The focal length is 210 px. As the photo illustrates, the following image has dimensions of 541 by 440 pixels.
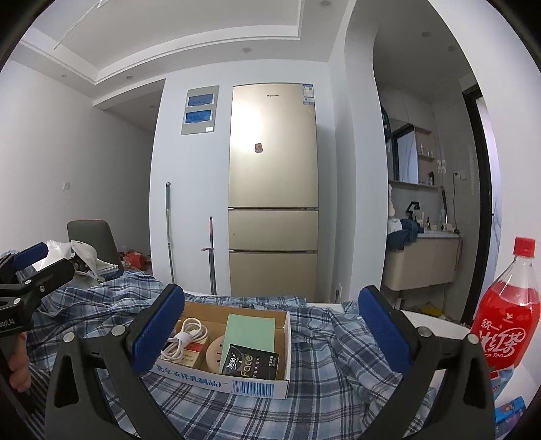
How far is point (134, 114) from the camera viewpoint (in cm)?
236.5

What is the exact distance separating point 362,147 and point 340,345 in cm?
125.8

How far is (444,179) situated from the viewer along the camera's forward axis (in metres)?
1.50

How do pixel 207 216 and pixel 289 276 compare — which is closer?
pixel 289 276

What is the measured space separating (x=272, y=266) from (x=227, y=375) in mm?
1005

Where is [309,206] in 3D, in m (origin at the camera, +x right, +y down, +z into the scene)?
(0.223, -0.112, 1.160)

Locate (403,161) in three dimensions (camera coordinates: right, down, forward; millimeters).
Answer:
(1317, -629, 1665)

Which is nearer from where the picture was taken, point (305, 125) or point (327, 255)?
point (305, 125)

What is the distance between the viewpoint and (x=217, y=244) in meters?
1.72

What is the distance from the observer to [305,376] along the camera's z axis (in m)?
0.23

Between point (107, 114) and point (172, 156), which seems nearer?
point (172, 156)

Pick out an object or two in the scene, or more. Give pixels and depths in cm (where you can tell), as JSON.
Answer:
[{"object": "red bottle", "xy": [507, 321]}, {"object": "rumpled plaid shirt", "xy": [324, 342], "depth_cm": 30.7}, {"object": "open cardboard box", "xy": [252, 384], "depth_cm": 18.9}]

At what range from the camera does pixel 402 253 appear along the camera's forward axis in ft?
3.92

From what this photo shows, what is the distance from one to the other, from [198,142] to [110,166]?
1.84m

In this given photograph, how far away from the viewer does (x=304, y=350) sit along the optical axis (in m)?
0.30

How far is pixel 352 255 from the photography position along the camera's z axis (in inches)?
50.03

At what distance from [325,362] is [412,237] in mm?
1252

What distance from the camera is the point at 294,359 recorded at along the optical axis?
27.5 cm
